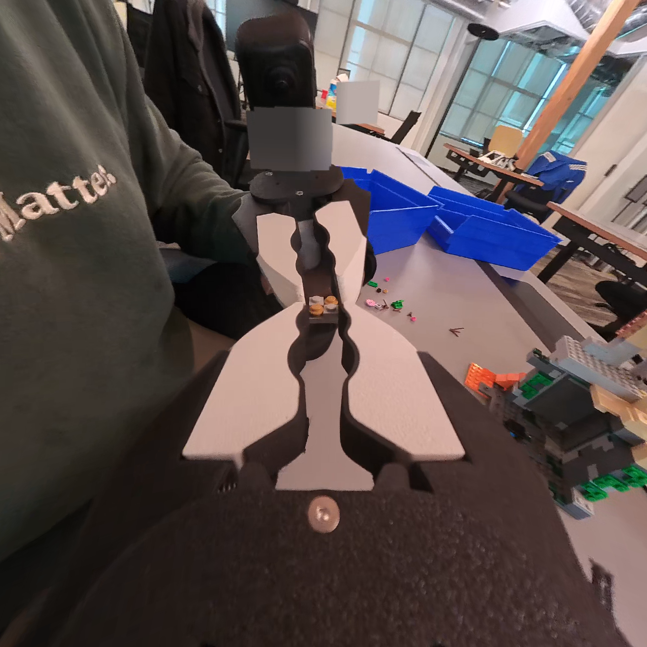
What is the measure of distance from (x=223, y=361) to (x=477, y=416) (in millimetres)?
77

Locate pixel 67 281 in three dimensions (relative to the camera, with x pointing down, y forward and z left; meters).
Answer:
(-0.023, 0.147, 0.139)

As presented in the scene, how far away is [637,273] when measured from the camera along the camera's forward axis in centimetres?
146.2

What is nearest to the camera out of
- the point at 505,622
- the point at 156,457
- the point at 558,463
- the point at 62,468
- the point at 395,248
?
the point at 505,622

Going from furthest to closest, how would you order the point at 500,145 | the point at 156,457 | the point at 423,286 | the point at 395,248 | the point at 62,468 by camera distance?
the point at 500,145 > the point at 395,248 > the point at 423,286 > the point at 62,468 > the point at 156,457

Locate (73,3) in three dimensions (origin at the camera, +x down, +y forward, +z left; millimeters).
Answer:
(-194, 164, 151)

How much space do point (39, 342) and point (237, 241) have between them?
0.214m

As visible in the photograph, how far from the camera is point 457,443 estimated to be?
0.215 feet

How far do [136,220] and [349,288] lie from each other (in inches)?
6.46

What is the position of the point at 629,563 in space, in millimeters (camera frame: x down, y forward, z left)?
(206, 234, -263)

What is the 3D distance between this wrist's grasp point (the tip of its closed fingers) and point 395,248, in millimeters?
512

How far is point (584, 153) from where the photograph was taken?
14.011ft

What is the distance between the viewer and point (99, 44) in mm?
191

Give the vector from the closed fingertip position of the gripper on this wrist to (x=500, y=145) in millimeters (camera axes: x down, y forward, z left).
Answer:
(-1852, 2691, -1846)

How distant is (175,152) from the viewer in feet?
1.031

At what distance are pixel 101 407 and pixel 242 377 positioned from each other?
13.0 cm

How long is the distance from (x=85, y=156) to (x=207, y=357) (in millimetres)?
174

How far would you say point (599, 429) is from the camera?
269mm

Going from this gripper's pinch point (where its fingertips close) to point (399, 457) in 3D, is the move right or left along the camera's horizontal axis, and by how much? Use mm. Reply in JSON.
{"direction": "right", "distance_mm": 18}

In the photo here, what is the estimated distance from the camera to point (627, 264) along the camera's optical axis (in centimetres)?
152.1

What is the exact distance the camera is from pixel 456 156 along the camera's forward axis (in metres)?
3.541

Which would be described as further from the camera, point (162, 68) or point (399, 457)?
point (162, 68)

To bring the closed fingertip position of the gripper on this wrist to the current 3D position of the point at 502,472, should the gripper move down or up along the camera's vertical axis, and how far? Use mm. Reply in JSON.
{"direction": "down", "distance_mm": 41}

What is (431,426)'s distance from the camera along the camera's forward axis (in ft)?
0.228

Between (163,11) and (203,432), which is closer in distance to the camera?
(203,432)

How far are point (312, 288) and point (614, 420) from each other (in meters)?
0.291

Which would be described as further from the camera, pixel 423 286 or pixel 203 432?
pixel 423 286
